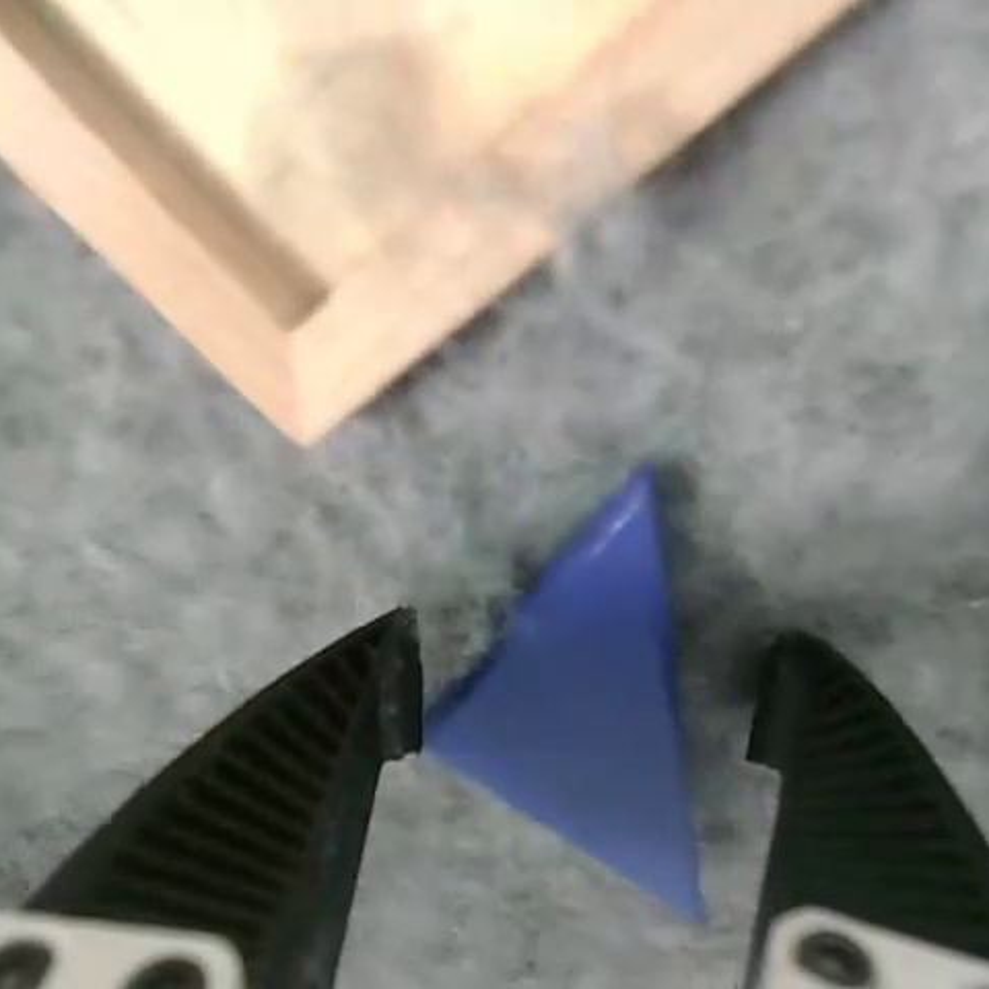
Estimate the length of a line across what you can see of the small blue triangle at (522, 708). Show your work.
Physical size ≈ 3.5 cm
Endpoints: (426, 719), (676, 693)
Apparent size = √((676 − 426)² + (719 − 693)²) = 251 px
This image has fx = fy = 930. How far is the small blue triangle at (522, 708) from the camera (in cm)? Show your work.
Depth = focal length × physical size ÷ apparent size = 930 × 3.5 ÷ 251 = 13.0 cm
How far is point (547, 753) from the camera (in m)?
0.12
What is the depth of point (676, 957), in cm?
14.6
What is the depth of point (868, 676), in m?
0.11
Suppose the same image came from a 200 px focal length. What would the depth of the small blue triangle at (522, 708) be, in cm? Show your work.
Depth = focal length × physical size ÷ apparent size = 200 × 3.5 ÷ 251 = 2.8 cm
